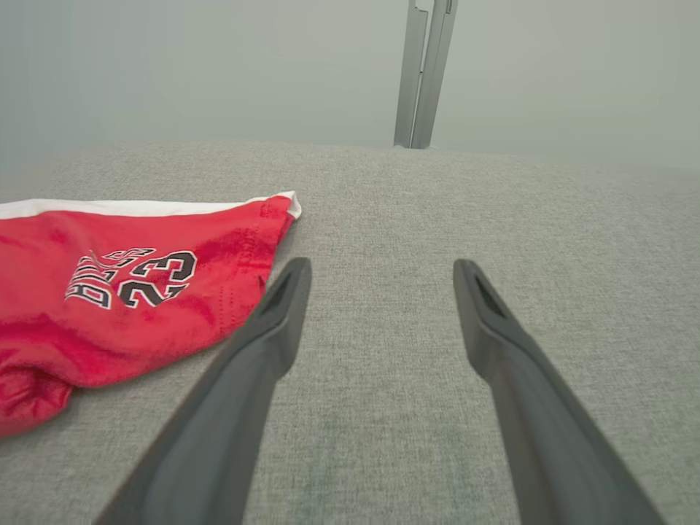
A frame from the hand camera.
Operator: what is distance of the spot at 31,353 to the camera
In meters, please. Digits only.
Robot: 0.140
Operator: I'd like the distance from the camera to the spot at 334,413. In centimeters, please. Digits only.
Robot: 15.5
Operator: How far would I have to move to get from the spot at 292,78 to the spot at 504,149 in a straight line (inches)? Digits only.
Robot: 16.7
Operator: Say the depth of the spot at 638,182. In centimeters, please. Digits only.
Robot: 33.6
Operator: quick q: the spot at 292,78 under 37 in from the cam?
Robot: yes
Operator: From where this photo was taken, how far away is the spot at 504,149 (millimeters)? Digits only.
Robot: 686
